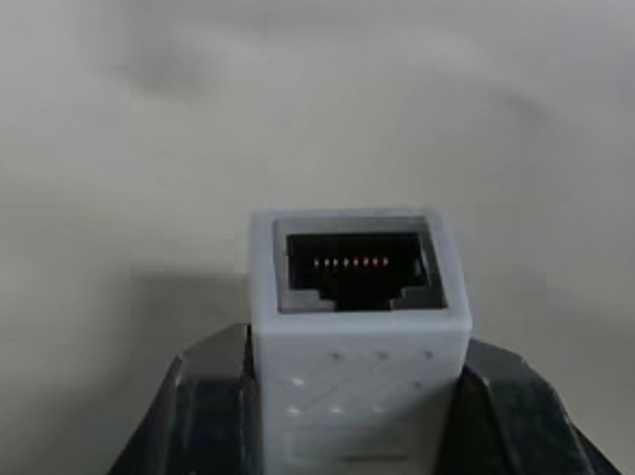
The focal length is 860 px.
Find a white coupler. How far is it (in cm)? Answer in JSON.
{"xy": [360, 319], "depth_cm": 8.1}
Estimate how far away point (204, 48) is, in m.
0.139
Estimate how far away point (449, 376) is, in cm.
8.4
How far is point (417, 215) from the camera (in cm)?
8.5
